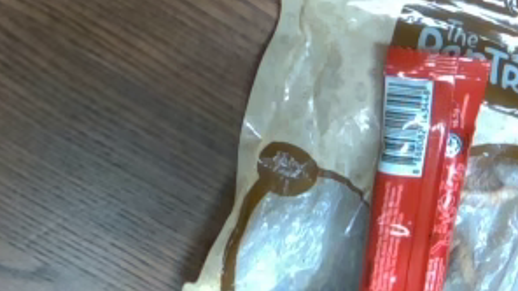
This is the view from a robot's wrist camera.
Tell me the move, in the camera's own directions (left/right, up/down, forward/back), that brings the red stick pack seen at (433, 81) to where the barcode seen at (405, 127) is.
Left 0.9 cm, down 1.5 cm, forward 0.2 cm
Is the measured width of the barcode above 3 cm?
No
